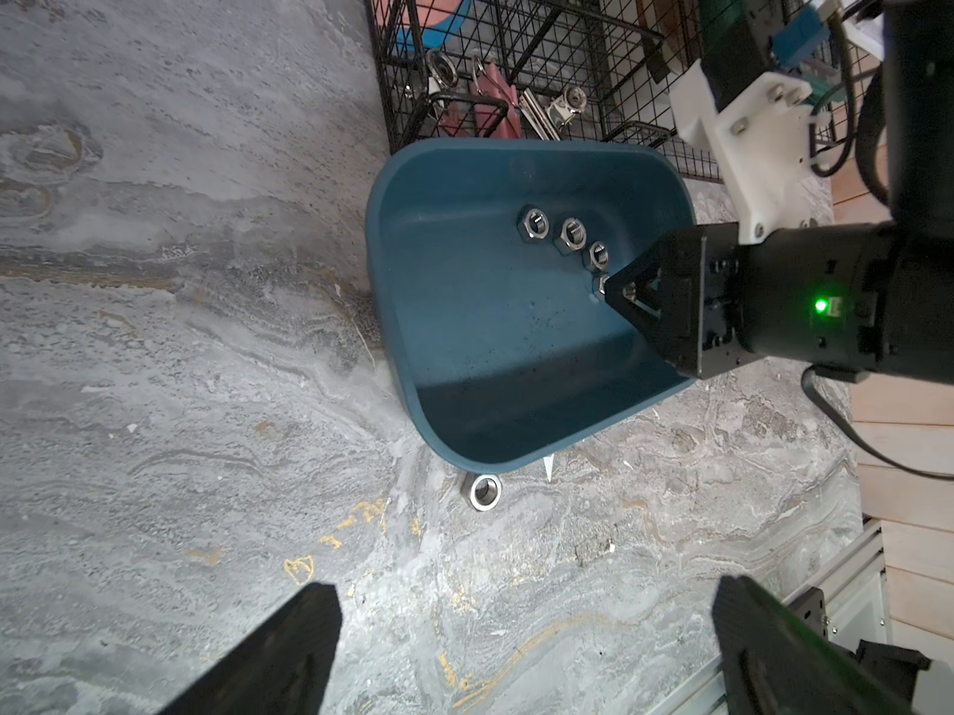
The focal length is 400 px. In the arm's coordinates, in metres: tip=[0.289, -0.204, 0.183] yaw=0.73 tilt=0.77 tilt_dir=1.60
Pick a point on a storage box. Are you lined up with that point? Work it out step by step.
Storage box: pixel (491, 352)
Going straight down, the gripper lands at: (377, 479)
Gap right in the picture ≈ 0.071 m
Gap up in the picture ≈ 0.075 m
Picture right, in the arm's axes = (cos(yaw), sin(yaw)) = (cos(0.73), sin(0.73)) = (0.745, 0.667)
Picture up, in the arm's axes = (-sin(yaw), cos(yaw)) = (-0.667, 0.745)
Move = gap right × picture right + gap up × picture up = 0.071 × (0.745, 0.667) + 0.075 × (-0.667, 0.745) = (0.003, 0.103) m
Goal = tip + move = (0.289, -0.204) + (0.003, 0.103) = (0.292, -0.101) m
Length of the move = √(0.003² + 0.103²) = 0.103 m
Lined up (within 0.02 m)? 0.103 ≥ 0.02, so no
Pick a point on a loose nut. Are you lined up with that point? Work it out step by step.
Loose nut: pixel (483, 491)
Going straight down, the gripper lands at: (377, 479)
Gap right in the picture ≈ 0.069 m
Gap up in the picture ≈ -0.013 m
Picture right, in the arm's axes = (cos(yaw), sin(yaw)) = (cos(0.73), sin(0.73)) = (0.745, 0.667)
Picture up, in the arm's axes = (-sin(yaw), cos(yaw)) = (-0.667, 0.745)
Move = gap right × picture right + gap up × picture up = 0.069 × (0.745, 0.667) + (-0.013) × (-0.667, 0.745) = (0.060, 0.036) m
Goal = tip + move = (0.289, -0.204) + (0.060, 0.036) = (0.349, -0.168) m
Length of the move = √(0.060² + 0.036²) = 0.070 m
Lined up (within 0.02 m)? 0.070 ≥ 0.02, so no
